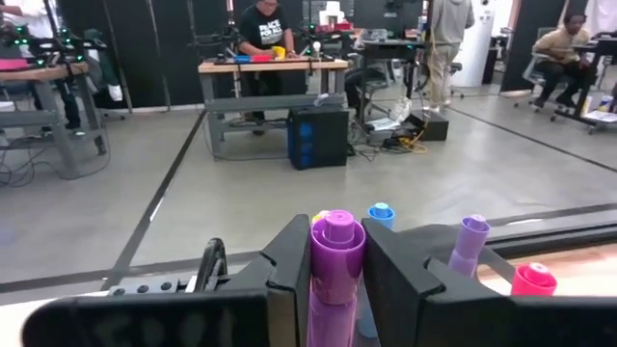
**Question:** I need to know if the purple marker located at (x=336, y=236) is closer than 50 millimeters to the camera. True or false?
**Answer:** false

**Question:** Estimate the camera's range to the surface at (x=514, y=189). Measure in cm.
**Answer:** around 203.1 centimeters

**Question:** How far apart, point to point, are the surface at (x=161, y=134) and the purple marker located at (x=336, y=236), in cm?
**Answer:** around 388.4 centimeters

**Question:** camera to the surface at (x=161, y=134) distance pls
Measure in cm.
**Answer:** around 354.4 centimeters

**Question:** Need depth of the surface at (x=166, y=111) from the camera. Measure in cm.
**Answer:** around 438.3 centimeters

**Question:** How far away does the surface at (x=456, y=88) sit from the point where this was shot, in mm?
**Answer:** around 4491 millimeters

